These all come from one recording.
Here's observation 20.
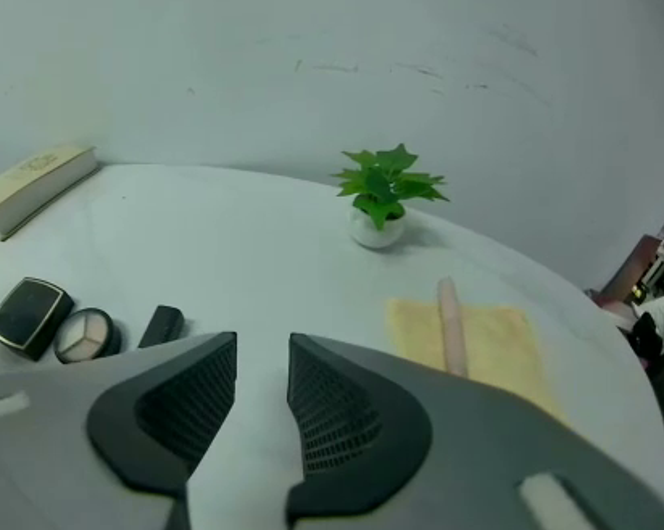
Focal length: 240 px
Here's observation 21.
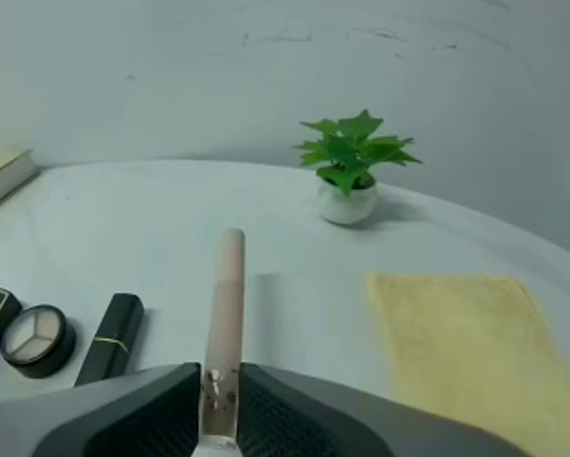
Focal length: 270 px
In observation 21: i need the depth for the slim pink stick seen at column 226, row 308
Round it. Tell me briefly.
Roughly 13 cm.

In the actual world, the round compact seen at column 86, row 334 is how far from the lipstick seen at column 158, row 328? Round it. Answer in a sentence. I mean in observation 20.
It comes to 6 cm.

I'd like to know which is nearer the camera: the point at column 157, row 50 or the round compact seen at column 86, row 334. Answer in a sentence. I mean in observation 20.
The round compact seen at column 86, row 334 is in front.

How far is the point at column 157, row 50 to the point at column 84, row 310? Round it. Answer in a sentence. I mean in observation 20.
The distance is about 36 cm.

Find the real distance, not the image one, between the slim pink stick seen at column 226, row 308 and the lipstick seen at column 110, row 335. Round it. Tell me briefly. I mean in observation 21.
approx 8 cm

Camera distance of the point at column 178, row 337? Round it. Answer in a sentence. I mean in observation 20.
The depth is 15 cm.

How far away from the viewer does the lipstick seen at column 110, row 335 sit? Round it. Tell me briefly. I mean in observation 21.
Around 13 cm.

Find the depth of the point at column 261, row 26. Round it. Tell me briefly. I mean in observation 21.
About 31 cm from the camera.

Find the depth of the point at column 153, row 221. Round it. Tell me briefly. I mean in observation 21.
Approximately 26 cm.

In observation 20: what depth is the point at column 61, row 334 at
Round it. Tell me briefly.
Somewhere near 11 cm.

